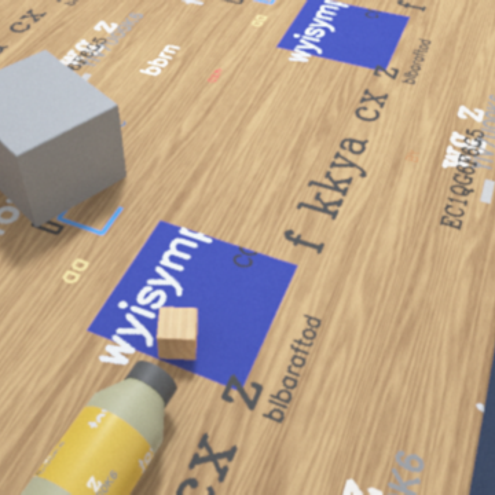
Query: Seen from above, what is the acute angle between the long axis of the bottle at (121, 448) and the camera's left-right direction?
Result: about 64 degrees
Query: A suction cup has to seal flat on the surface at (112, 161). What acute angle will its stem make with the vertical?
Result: about 90 degrees
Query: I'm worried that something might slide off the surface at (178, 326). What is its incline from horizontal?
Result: about 0 degrees
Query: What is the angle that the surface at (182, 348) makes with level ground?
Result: about 90 degrees
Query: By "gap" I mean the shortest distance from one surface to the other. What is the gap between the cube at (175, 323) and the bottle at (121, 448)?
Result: about 0.9 inches
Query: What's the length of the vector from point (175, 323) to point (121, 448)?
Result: about 3.9 inches
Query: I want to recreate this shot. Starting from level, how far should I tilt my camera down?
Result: about 49 degrees
